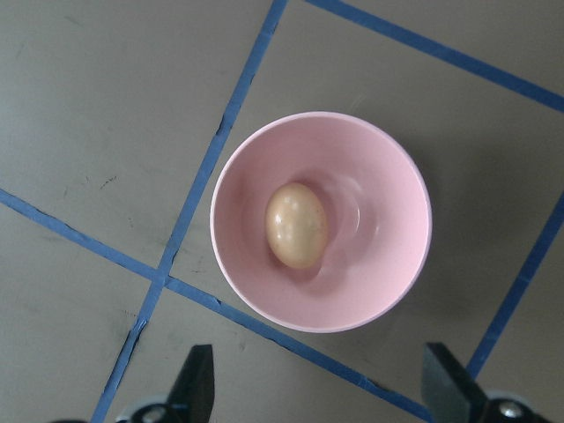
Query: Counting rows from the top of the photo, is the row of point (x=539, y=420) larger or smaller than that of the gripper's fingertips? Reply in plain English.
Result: The row number is larger for point (x=539, y=420).
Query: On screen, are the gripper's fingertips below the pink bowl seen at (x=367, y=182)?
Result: Yes.
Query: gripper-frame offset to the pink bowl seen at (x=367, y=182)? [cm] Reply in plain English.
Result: The fingertips need to go 4.5 cm right, 6.5 cm up and 13.0 cm forward.
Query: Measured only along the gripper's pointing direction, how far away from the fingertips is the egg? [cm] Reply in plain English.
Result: That'd be 11.4 cm.
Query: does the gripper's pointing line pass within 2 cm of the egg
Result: No
